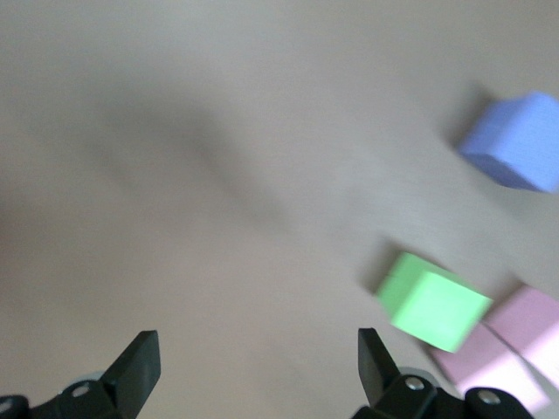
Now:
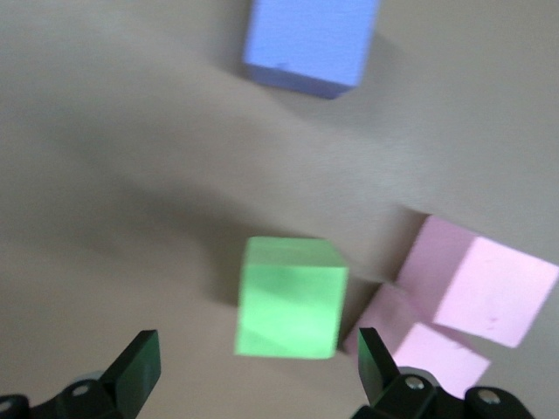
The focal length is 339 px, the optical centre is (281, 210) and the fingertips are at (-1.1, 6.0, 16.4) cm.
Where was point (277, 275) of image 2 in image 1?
[444, 285]
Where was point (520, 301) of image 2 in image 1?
out of view
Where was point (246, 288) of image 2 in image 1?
[421, 284]
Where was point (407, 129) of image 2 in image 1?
[541, 223]
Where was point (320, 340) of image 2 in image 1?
[449, 338]
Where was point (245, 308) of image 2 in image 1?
[414, 297]
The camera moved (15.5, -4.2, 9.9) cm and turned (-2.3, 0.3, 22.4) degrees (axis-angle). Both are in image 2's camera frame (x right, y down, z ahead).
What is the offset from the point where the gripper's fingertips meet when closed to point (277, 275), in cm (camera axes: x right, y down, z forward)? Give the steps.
Match in image 1: (444, 285)
Lens distortion: small
With the camera's turn undone = (444, 285) rotated by (2.3, -0.3, -22.4) degrees = (455, 204)
Shift in x = 455 - 277 = 178 px
Pixels from centre = 455 - 281 = 174 px
Depth = (focal length · move right - pixels from centre · move ahead) / shift = (339 · 15.5 - 174 · 9.9) / 178 = (5254.5 - 1722.6) / 178 = 3531.9 / 178 = 19.8 cm
Right of the camera = (x - centre x) · depth / focal length = (277 - 281) · 19.8 / 339 = -0.2 cm
Down from the camera = (y - centre y) · depth / focal length = (275 - 210) · 19.8 / 339 = 3.8 cm
From the fingertips = (right, down, depth) - fingertips = (-0.2, 3.8, 19.8) - (-1.1, 6.0, 16.4) = (0.9, -2.2, 3.4) cm
Would the fingertips close on that exact spot? no
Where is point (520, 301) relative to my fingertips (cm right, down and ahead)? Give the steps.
Match in image 1: out of view, so can't triangulate
Depth ≈ 21.5 cm
Right of the camera = (x - centre x) · depth / focal length = (520 - 281) · 21.5 / 339 = 15.2 cm
Down from the camera = (y - centre y) · depth / focal length = (301 - 210) · 21.5 / 339 = 5.8 cm
From the fingertips = (right, down, depth) - fingertips = (15.2, 5.8, 21.5) - (-1.1, 6.0, 16.4) = (16.3, -0.2, 5.1) cm
Would the fingertips close on that exact spot? no
